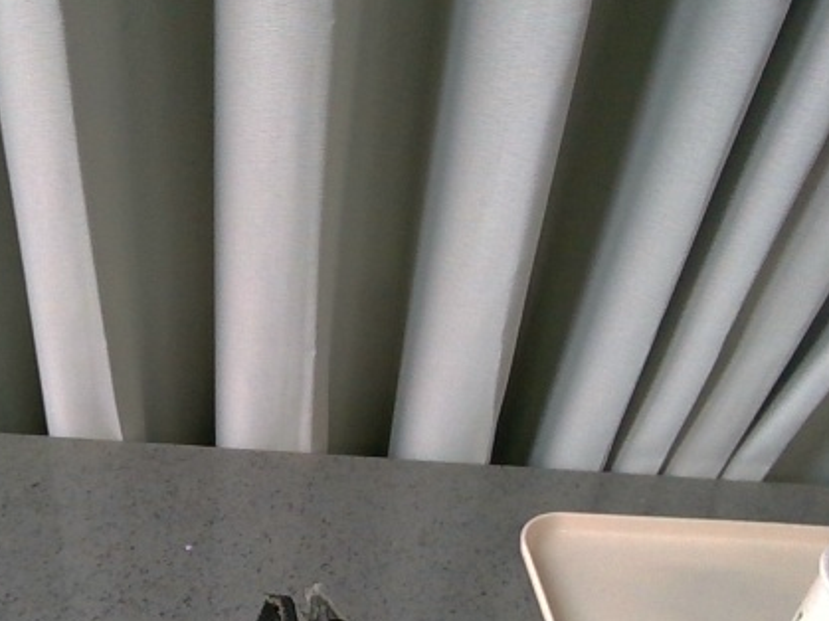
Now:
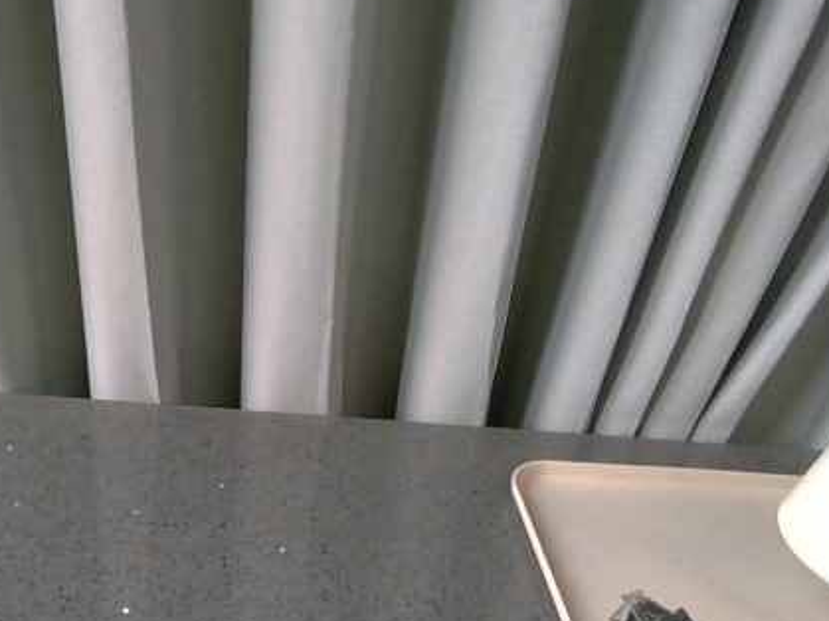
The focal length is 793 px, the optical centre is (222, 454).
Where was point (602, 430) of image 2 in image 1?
[622, 467]
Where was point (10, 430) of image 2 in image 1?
out of view
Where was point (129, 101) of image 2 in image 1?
[70, 104]
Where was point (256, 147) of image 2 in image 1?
[222, 154]
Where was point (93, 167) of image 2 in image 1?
[33, 179]
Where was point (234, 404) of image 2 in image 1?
[207, 440]
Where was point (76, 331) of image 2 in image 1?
[28, 358]
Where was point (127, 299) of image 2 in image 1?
[80, 328]
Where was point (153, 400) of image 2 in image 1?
[115, 437]
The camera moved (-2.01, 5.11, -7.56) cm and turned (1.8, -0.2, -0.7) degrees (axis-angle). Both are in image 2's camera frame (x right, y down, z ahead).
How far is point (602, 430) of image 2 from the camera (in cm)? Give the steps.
In image 1: (622, 467)
Lens distortion: small
Corrected for the turn = (622, 467) rotated by (-1.8, 0.2, 0.7) degrees = (626, 497)
Disparity in y = 497 - 430 = 67 px
Pixels from centre = 497 - 454 = 43 px
Depth = (focal length * move down - pixels from centre * move ahead) / disparity = (793 * 5.11 - 43 * (-7.56)) / 67 = (4052.23 - (-325.08)) / 67 = 4377.31 / 67 = 65.3 cm
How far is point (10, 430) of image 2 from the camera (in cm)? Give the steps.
In image 1: out of view, so can't triangulate
Depth ~ 63.2 cm
